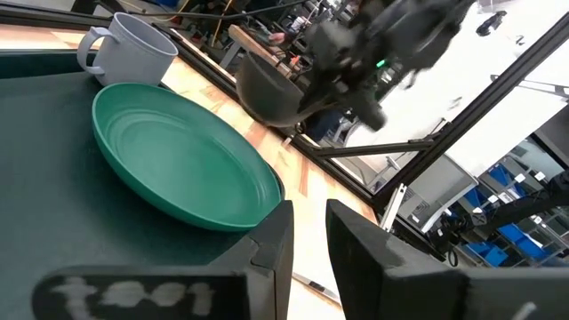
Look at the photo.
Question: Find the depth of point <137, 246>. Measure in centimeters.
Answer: 24.9 centimeters

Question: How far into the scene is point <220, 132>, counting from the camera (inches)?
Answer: 18.7 inches

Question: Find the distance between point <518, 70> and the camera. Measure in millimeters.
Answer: 677 millimeters

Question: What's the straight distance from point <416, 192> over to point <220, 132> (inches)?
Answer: 110.2 inches

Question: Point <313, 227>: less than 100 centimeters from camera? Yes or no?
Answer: yes

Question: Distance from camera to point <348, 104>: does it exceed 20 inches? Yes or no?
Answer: no

